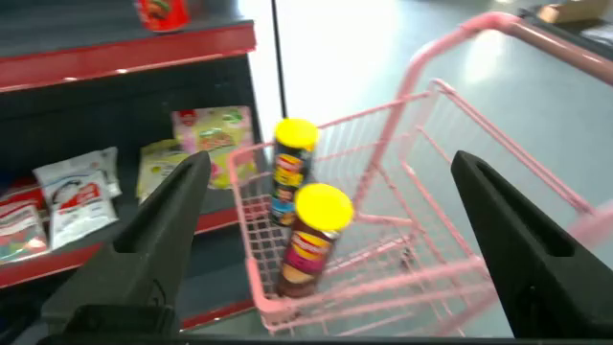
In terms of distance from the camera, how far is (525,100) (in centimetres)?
190.1

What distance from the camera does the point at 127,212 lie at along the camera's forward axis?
28.58 inches

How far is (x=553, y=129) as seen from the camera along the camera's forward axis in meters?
1.735

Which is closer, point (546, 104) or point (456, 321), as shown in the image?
point (456, 321)

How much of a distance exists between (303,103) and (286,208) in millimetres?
1517

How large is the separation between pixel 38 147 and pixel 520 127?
209.8cm

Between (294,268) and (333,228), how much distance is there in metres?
0.101

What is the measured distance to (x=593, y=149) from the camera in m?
1.641

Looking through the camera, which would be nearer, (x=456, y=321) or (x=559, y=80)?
(x=456, y=321)

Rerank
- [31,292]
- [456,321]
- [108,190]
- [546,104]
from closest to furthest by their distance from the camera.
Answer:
[456,321], [108,190], [31,292], [546,104]

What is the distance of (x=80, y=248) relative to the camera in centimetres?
67.7

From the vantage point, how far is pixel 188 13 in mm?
447

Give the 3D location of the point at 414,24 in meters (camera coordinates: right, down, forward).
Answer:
(0.937, -1.294, 2.686)

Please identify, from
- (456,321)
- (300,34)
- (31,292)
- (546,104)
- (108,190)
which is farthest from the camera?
(300,34)

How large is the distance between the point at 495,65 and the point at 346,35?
43.84 inches

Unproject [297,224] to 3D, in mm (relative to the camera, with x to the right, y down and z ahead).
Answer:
(-9, 56, 353)

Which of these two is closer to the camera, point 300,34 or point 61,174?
point 61,174

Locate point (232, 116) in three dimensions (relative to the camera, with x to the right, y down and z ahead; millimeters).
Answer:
(-158, -126, 679)

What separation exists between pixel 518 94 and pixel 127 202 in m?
2.186

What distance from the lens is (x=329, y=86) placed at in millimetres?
2093

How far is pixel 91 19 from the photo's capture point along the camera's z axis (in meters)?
0.497

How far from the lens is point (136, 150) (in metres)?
0.862

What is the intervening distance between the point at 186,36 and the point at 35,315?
1.024m
